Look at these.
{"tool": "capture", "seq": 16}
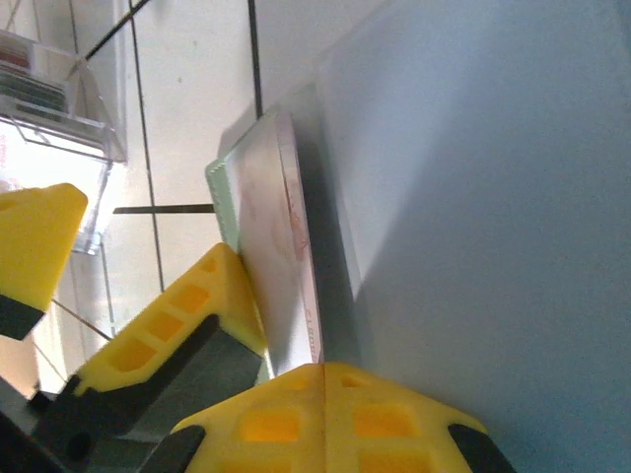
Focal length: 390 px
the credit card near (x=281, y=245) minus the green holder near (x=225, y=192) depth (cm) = -3.5
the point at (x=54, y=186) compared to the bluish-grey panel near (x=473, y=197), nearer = bluish-grey panel near (x=473, y=197)
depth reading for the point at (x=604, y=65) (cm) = 6.6
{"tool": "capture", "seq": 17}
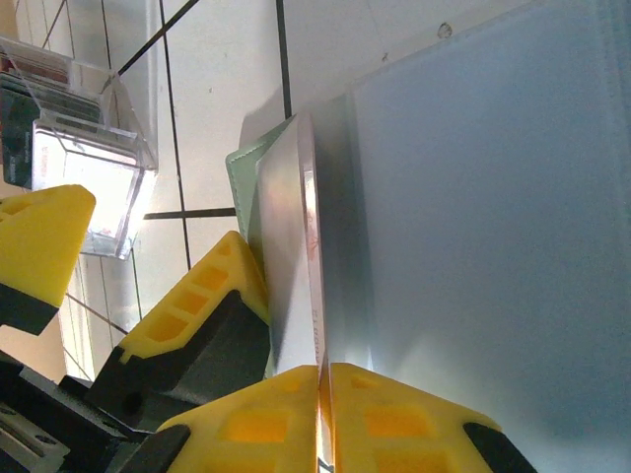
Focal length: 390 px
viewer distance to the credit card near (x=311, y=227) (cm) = 11.2
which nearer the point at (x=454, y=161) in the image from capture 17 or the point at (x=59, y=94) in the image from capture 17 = point at (x=454, y=161) in the image from capture 17
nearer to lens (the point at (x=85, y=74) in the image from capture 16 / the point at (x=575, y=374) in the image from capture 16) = point at (x=575, y=374) in the image from capture 16
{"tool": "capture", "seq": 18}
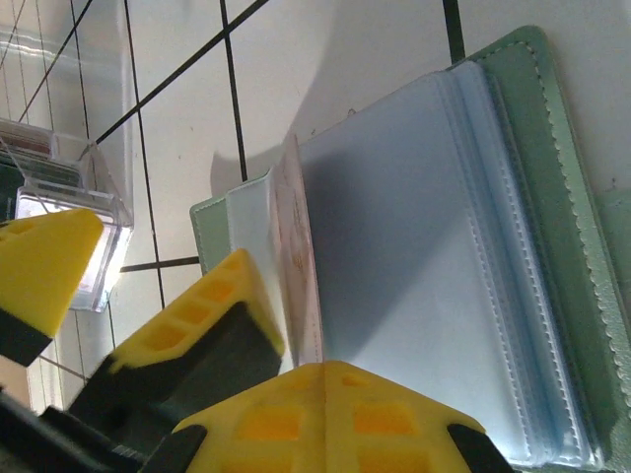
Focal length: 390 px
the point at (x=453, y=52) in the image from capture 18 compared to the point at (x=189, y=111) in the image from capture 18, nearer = point at (x=453, y=52) in the image from capture 18
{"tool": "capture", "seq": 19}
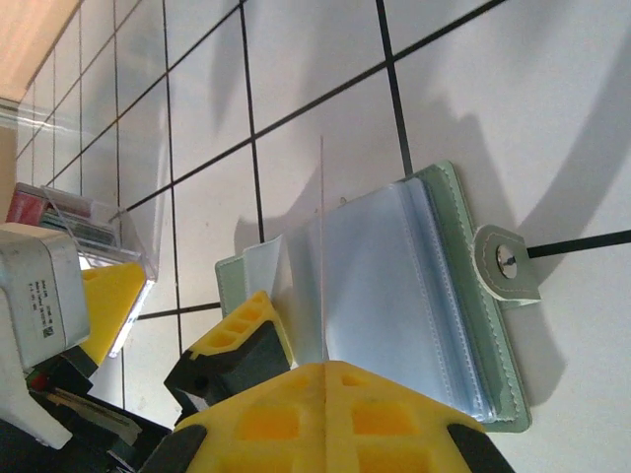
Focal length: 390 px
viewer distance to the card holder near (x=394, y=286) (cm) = 16.4
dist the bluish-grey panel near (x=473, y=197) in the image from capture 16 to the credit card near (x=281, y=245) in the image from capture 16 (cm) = 5.3
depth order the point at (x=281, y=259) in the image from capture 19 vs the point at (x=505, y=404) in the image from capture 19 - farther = point at (x=281, y=259) in the image from capture 19
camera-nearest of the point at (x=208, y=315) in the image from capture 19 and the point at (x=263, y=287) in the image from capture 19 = point at (x=263, y=287) in the image from capture 19
